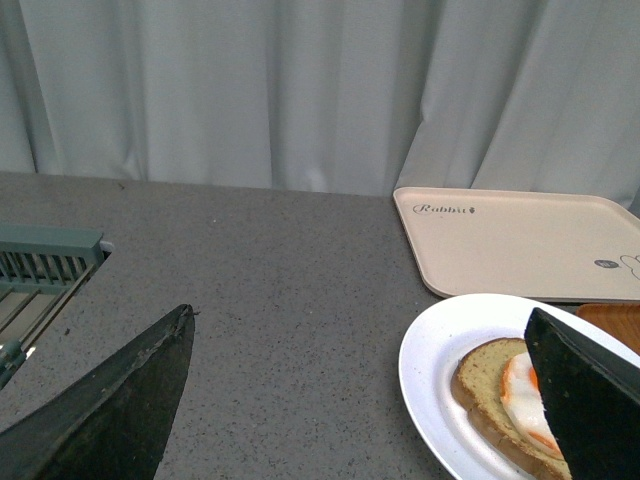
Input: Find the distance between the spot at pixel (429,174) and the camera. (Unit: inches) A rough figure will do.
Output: It's roughly 26 inches from the lens.
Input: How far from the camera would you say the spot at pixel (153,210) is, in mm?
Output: I'd estimate 596 millimetres.
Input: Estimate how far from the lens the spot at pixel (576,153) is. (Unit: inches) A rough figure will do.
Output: Somewhere near 25 inches.
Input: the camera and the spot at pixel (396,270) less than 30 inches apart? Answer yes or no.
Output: Yes
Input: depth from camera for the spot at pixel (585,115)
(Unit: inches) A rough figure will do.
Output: 23 inches from the camera.
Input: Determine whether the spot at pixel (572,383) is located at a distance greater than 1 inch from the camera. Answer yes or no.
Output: Yes
